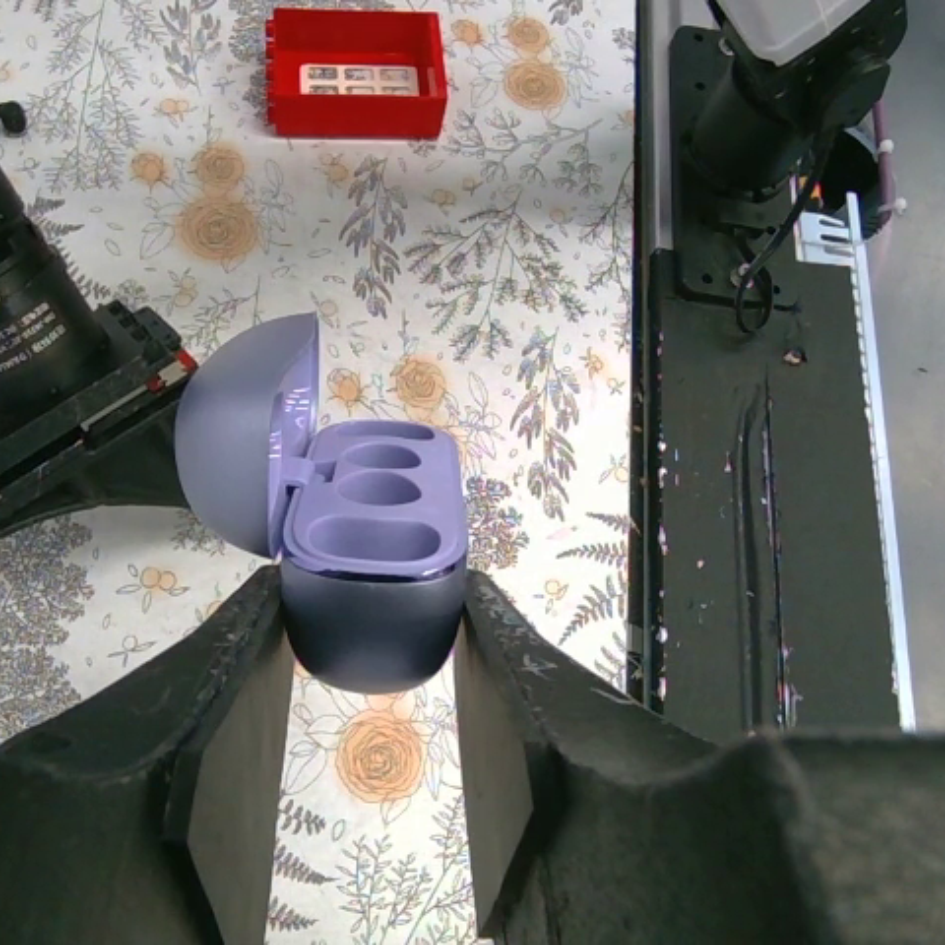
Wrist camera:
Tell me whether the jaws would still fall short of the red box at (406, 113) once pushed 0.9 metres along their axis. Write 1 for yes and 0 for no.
0
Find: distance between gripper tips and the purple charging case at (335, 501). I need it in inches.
About 1.1 inches.
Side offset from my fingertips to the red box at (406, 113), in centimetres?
Approximately 1.4 centimetres to the right.
